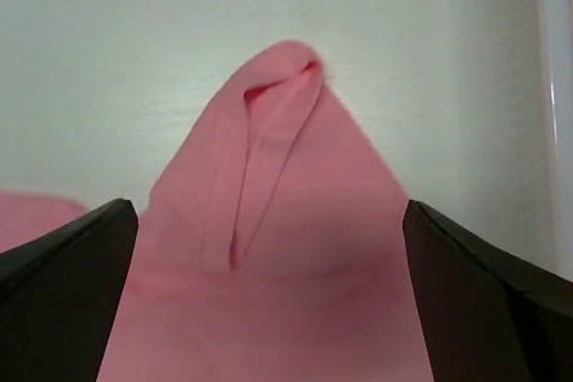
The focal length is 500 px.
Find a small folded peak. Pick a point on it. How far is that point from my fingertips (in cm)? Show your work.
Where the fingertips would meet: pixel (268, 212), depth ≈ 14.9 cm
Small folded peak: pixel (277, 130), depth ≈ 31.7 cm
Ahead = object depth − fingertip depth = 31.7 − 14.9 = 16.8 cm
Right of the fingertips ≈ -0.2 cm
Down from the fingertips ≈ -3.3 cm
Distance = √(ahead² + right² + down²) = √(16.8² + (-0.2)² + (-3.3)²) = 17.1 cm
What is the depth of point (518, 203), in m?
0.309
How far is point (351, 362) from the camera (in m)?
0.312
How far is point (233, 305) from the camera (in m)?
0.316
